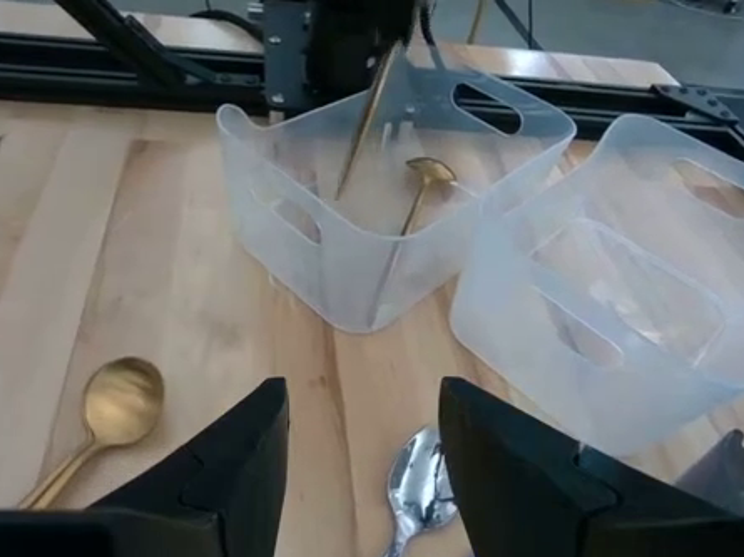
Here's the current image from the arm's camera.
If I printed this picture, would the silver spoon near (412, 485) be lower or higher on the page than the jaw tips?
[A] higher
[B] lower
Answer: B
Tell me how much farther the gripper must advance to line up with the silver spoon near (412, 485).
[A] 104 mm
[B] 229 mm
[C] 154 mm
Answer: A
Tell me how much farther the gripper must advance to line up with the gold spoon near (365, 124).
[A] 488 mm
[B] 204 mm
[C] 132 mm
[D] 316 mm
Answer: D
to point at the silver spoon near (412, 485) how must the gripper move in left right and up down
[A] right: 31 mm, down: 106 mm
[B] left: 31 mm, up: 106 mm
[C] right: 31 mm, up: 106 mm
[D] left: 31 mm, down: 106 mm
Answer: A
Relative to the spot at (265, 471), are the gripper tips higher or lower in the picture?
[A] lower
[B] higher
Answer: B
